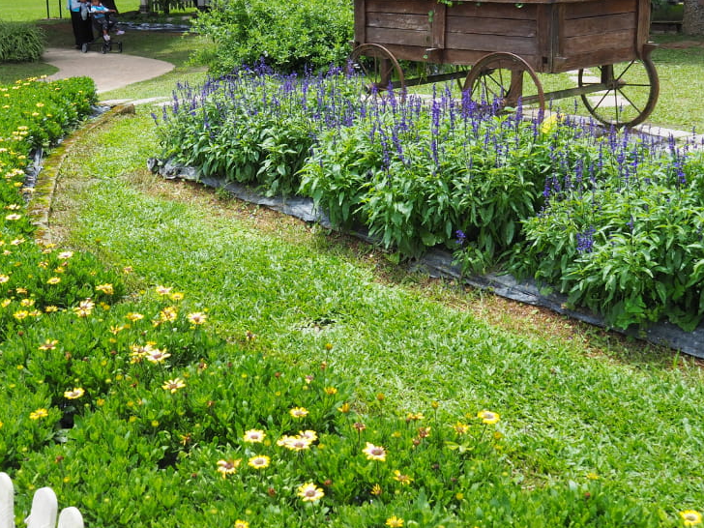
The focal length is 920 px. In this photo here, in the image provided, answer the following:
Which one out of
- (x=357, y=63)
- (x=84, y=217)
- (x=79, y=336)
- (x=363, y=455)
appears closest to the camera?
(x=363, y=455)

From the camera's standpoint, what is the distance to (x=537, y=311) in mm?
4565

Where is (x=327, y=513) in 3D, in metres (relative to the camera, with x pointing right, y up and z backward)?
(-0.07, -0.70, -2.65)

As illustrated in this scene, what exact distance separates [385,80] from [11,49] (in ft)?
32.4

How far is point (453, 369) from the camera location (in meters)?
3.97

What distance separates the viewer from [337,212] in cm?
539

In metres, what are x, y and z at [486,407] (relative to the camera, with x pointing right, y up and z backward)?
(0.51, -0.55, -3.66)

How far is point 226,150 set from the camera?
645cm

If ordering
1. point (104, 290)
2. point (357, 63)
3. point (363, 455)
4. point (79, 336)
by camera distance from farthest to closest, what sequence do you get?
point (357, 63)
point (104, 290)
point (79, 336)
point (363, 455)

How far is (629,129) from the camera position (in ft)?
23.8

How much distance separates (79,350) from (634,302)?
2.32 metres

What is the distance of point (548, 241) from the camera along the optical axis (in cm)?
450

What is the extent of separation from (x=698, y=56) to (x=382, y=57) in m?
8.19

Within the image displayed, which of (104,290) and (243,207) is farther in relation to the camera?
(243,207)

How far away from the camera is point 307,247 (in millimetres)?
5453

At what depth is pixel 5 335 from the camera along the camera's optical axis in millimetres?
3680

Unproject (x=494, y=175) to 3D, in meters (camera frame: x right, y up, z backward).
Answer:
(0.72, 0.45, -4.72)

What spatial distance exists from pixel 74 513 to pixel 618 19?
6376 millimetres

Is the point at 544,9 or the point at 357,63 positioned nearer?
the point at 544,9

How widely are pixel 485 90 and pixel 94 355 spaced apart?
16.6ft

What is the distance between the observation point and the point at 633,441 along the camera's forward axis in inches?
136

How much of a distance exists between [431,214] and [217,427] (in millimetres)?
2158
